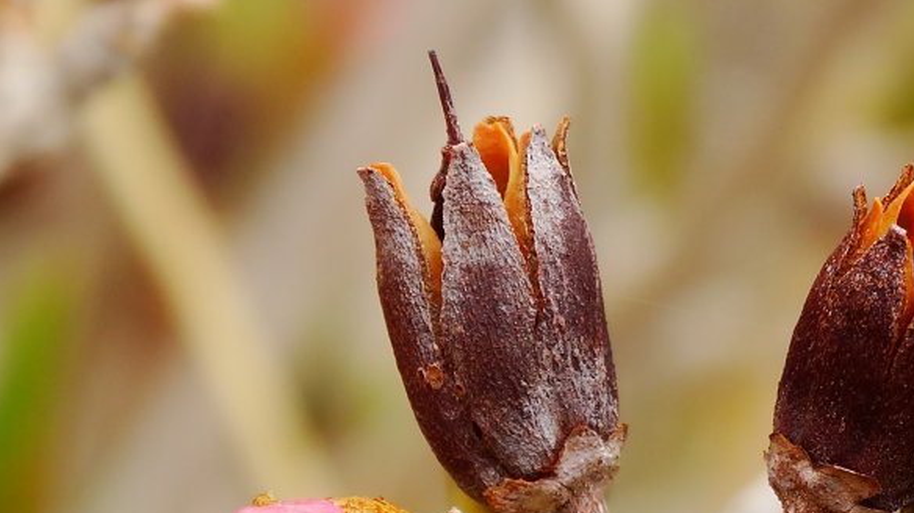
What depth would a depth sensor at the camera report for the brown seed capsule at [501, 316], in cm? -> 10.1 centimeters
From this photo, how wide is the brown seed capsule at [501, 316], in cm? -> 0.7 centimeters
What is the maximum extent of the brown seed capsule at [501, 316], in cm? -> 1.5 centimeters
